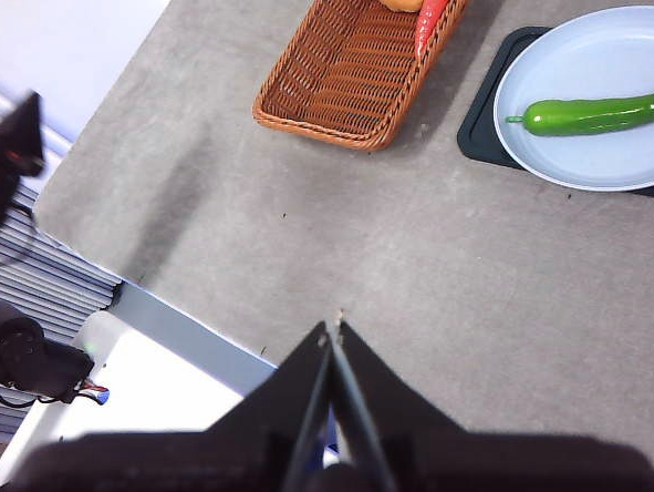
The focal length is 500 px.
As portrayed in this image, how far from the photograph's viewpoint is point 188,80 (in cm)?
77.3

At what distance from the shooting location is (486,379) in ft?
1.346

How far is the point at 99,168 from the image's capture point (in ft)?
2.577

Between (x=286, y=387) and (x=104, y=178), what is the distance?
0.763 m

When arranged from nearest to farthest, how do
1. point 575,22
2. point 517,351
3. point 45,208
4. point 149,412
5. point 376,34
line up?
1. point 517,351
2. point 575,22
3. point 149,412
4. point 376,34
5. point 45,208

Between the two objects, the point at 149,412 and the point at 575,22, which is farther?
the point at 149,412

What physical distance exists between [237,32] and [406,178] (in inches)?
16.46

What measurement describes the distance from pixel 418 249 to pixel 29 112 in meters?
0.391

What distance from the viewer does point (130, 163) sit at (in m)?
0.754

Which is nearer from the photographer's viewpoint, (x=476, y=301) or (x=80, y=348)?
(x=476, y=301)

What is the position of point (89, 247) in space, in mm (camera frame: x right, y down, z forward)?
(-338, 2, 717)

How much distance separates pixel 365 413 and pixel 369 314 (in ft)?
1.309

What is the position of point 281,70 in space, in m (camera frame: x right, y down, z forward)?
(-0.053, -0.206, 0.583)

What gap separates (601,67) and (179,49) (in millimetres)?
631

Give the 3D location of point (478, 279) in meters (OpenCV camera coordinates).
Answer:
(0.136, 0.030, 0.446)

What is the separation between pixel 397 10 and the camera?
0.594 meters

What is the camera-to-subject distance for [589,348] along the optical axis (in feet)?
1.265

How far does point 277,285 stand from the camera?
1.784ft

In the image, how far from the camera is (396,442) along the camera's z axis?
68 mm

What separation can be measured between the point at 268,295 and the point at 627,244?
1.122 ft

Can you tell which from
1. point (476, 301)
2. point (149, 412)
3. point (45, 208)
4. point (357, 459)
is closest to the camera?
point (357, 459)

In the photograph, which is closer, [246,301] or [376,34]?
[246,301]

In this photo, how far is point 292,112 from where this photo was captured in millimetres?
604
